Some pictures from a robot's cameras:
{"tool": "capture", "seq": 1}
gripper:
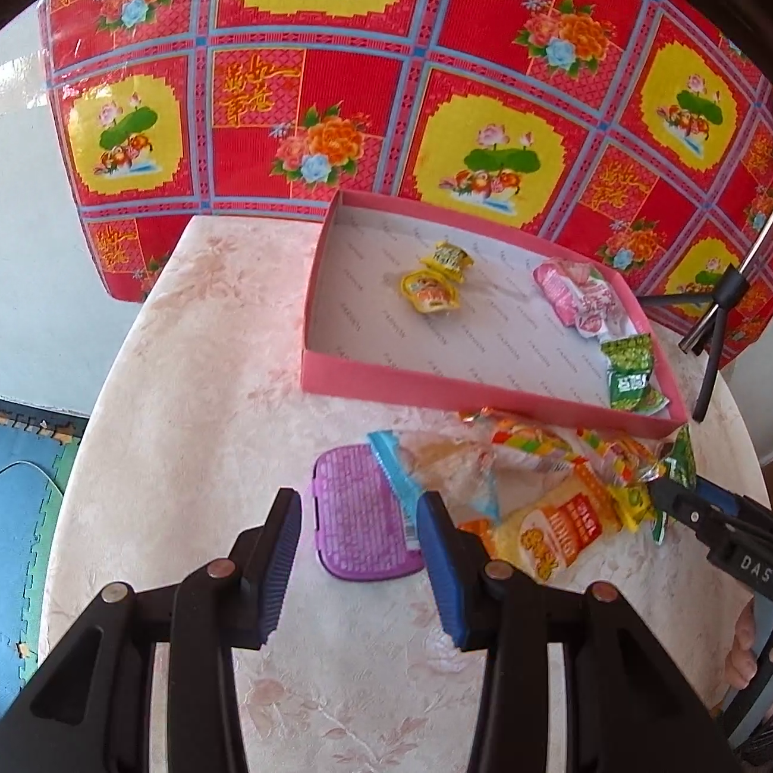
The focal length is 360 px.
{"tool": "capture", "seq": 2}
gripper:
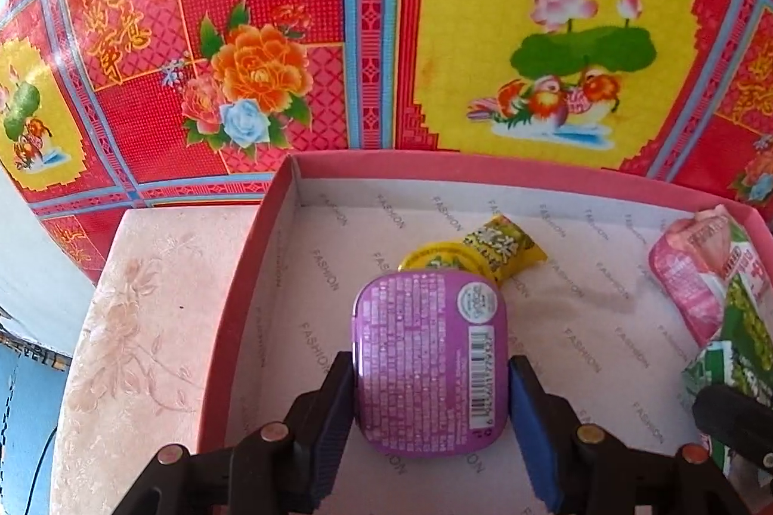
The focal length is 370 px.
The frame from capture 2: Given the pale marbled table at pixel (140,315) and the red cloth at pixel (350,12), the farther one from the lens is the pale marbled table.
